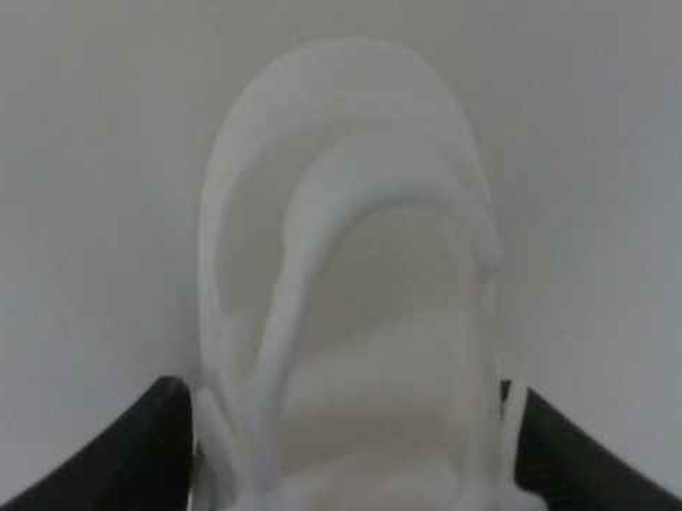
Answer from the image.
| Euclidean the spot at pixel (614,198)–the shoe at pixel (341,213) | 5.4 centimetres |
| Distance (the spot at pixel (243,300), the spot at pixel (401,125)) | 4.3 centimetres |
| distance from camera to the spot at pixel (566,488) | 8.7 centimetres |
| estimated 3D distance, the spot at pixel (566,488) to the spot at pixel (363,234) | 5.3 centimetres |
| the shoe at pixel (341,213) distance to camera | 11.6 centimetres |
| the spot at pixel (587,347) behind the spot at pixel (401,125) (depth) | 2.0 centimetres |
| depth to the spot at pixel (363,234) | 11.8 centimetres |
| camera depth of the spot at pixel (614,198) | 13.0 centimetres |
